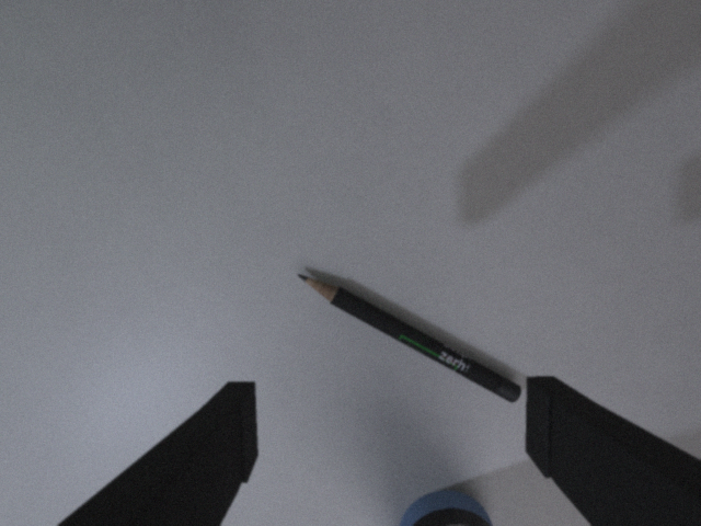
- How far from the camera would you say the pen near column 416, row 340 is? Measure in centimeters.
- 22.8 centimeters
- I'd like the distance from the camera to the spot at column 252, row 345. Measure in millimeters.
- 240 millimeters
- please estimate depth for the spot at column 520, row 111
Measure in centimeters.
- 22.4 centimeters
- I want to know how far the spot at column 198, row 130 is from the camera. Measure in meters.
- 0.228 meters
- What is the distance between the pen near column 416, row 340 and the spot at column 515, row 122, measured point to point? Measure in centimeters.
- 11.9 centimeters
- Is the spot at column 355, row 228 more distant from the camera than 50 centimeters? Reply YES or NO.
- NO
